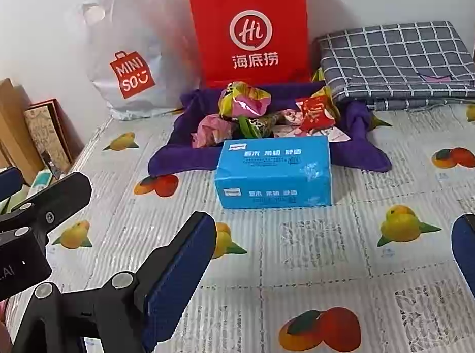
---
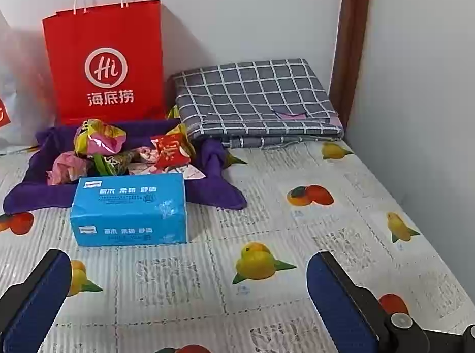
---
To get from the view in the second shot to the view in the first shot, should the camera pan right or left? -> left
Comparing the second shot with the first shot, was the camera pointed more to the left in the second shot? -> no
